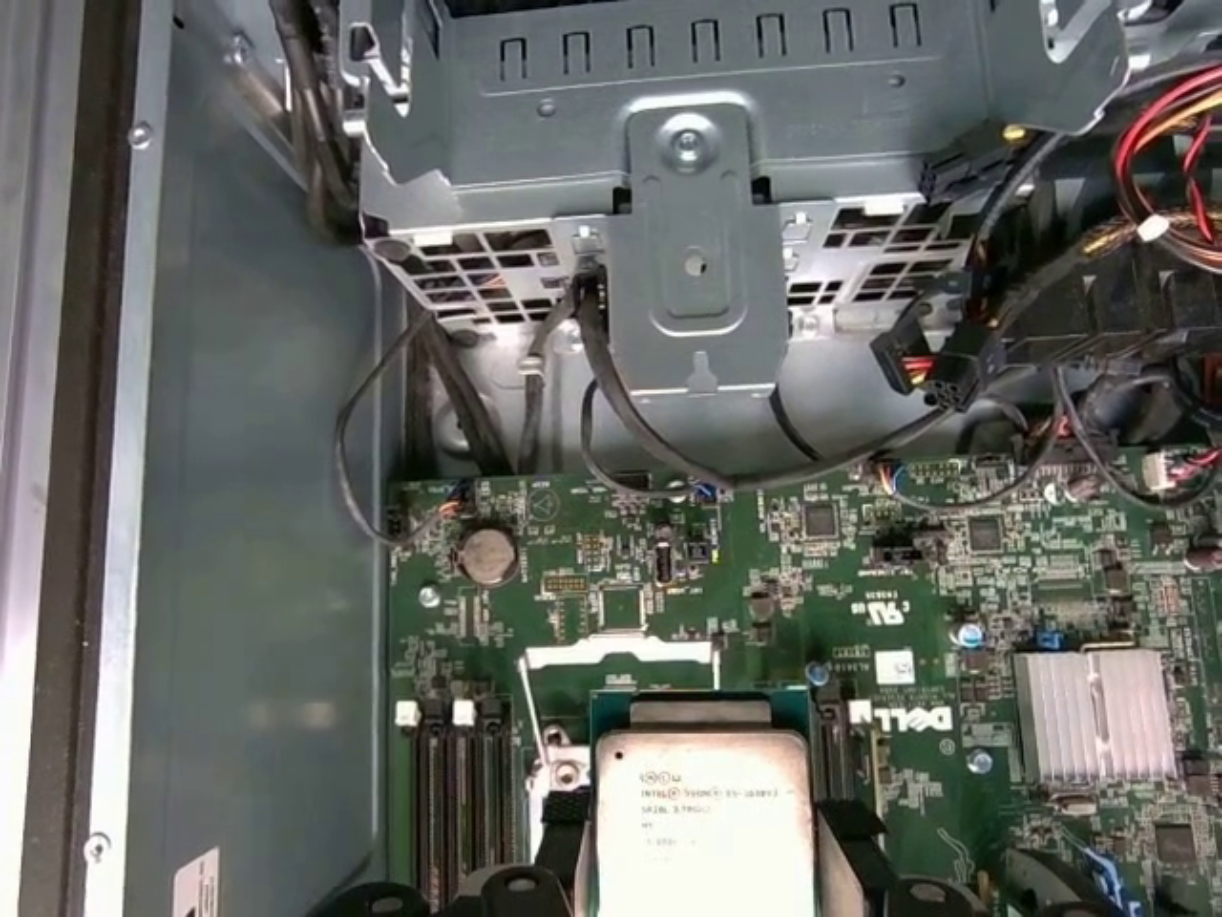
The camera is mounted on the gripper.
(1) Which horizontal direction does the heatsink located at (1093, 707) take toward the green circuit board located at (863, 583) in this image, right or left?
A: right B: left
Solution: B
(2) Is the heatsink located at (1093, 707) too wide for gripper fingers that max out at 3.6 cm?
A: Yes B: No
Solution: A
